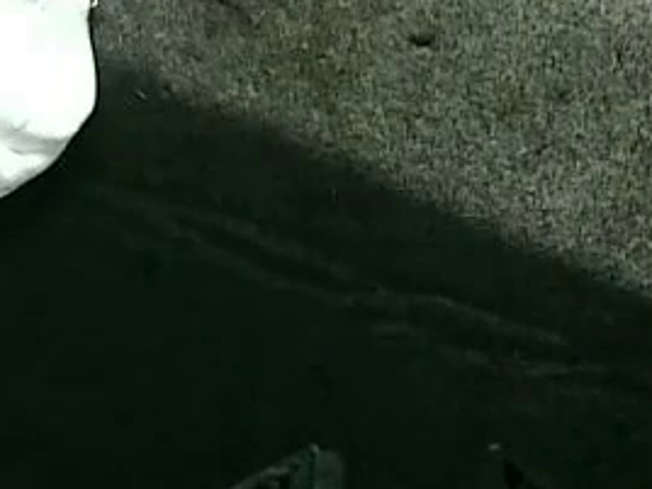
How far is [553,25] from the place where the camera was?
9.90 inches

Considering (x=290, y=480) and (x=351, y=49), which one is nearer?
(x=290, y=480)

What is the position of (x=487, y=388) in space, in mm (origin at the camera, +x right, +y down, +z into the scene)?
(37, 33, 252)

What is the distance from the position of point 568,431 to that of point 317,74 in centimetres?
10.0

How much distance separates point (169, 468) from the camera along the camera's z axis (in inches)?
9.91

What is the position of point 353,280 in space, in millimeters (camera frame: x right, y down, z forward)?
(6, 8, 252)

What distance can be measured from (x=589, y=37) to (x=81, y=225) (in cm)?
12.2

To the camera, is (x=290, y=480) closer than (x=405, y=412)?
Yes

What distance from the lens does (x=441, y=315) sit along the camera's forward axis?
0.826 ft

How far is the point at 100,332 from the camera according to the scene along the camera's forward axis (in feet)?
0.825

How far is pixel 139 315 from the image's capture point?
252 mm

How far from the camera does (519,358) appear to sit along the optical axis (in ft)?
0.827

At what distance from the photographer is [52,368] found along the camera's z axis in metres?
0.251

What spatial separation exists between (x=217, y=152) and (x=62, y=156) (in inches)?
1.37

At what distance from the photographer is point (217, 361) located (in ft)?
0.825

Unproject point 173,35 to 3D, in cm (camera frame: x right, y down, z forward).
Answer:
(-3.4, -4.6, 25.1)

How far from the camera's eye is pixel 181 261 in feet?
0.825

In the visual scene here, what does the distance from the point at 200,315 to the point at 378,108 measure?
62 millimetres

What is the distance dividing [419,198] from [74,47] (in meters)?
0.082

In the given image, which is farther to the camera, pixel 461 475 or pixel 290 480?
pixel 461 475

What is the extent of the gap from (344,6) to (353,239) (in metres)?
0.052
